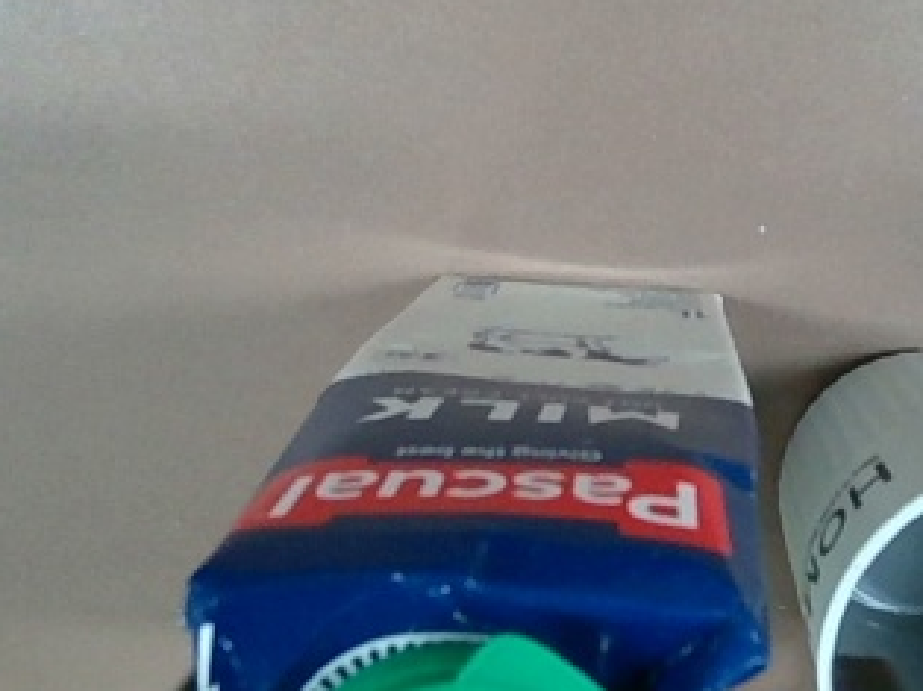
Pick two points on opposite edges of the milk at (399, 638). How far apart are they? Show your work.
True span ≈ 5.9 cm
Endpoints: (192, 638), (768, 638)
Span in the image = 768 − 192 = 576 px
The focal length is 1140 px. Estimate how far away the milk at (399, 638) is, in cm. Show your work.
Distance = focal length × true span / span in the image = 1140 × 5.9 / 576 = 11.7 cm
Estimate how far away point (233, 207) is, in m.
0.29
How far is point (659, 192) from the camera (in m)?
0.29
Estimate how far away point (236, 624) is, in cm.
11.5
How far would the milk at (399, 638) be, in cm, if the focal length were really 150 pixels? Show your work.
Distance = focal length × true span / span in the image = 150 × 5.9 / 576 = 1.5 cm
